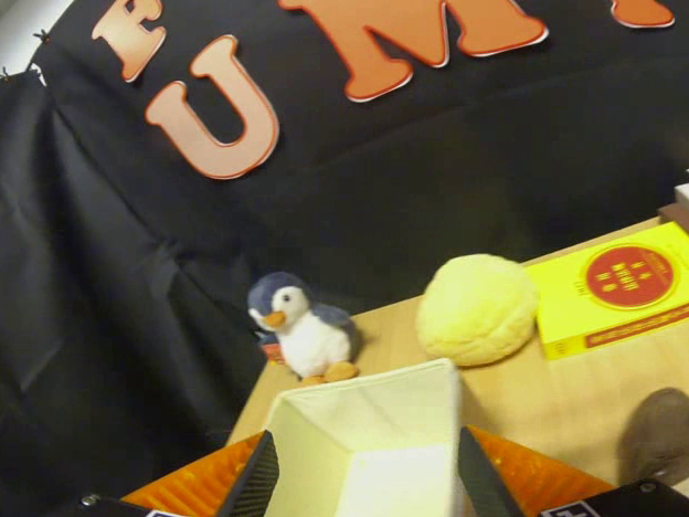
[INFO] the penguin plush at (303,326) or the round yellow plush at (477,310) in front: round yellow plush
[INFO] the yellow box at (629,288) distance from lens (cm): 34.7
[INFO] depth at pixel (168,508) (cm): 7.2
